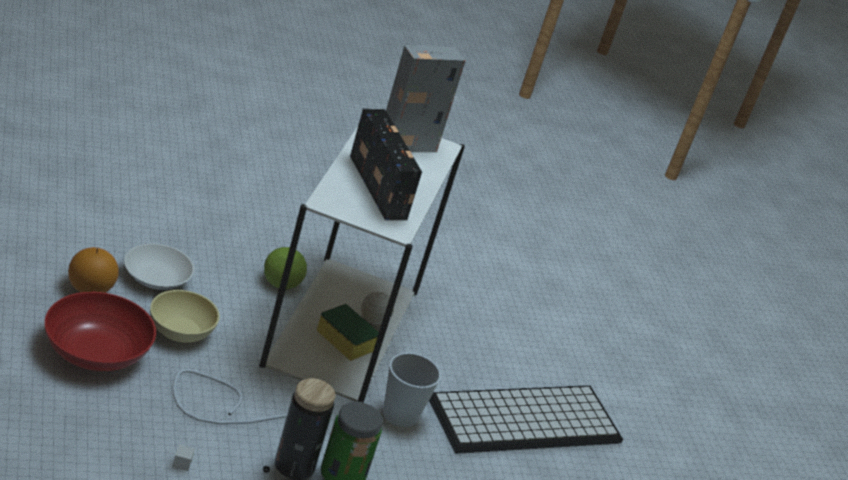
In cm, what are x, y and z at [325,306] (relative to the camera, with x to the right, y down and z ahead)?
(-16.6, 11.2, 255.5)

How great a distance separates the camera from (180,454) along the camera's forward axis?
7.071ft

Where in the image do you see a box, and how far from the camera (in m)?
(424, 94), 2.368 m

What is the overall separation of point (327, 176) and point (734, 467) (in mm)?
830

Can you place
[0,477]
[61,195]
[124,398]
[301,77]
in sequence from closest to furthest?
[0,477]
[124,398]
[61,195]
[301,77]

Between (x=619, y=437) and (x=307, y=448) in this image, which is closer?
(x=307, y=448)

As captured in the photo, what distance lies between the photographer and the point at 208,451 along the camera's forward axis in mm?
2209

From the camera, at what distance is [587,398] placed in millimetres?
2516

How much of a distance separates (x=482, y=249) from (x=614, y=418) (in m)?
0.466

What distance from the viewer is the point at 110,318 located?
7.766ft

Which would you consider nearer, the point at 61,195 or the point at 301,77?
the point at 61,195

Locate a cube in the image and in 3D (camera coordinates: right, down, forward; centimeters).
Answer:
(183, 457), at (-34.1, 30.8, 215.2)

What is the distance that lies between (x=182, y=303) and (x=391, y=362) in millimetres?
364

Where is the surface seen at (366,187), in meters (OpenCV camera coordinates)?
(-0.088, -0.080, 2.312)

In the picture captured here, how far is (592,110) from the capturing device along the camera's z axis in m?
3.409

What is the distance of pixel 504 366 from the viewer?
2557 mm

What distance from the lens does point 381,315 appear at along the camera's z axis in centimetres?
251.8

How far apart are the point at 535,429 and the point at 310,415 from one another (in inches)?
17.52

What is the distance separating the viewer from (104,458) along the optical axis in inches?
84.39
